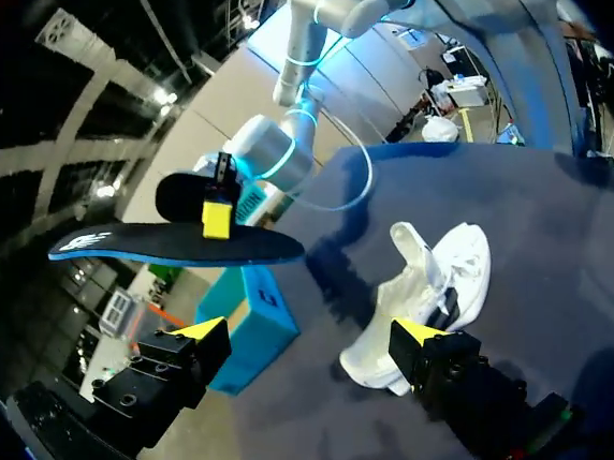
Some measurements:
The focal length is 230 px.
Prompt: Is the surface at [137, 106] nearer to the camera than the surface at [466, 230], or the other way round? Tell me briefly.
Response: That's the surface at [466, 230].

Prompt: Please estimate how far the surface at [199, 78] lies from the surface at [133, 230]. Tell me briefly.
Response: About 649.5 centimetres apart.

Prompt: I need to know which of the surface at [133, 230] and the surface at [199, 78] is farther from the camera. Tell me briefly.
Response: The farther one is the surface at [199, 78].

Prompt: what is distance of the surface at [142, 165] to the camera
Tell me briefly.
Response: Roughly 510.2 centimetres from the viewpoint.

